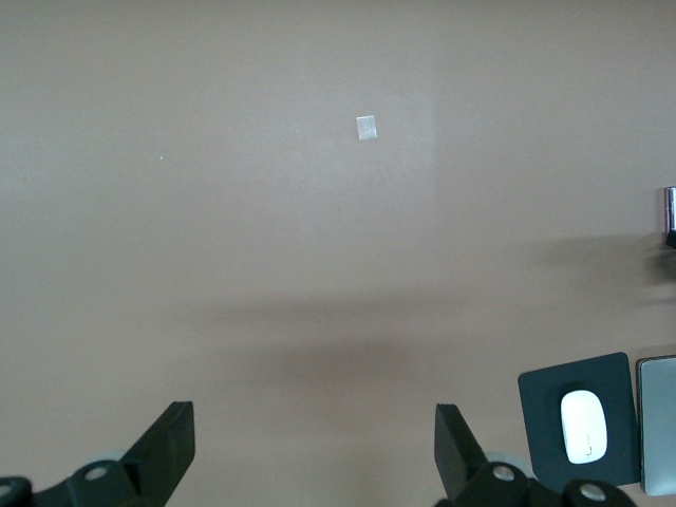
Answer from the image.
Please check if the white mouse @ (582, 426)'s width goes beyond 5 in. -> no
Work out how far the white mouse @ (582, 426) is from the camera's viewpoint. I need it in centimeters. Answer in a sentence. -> In this image, the depth of the white mouse @ (582, 426) is roughly 57.4 cm.
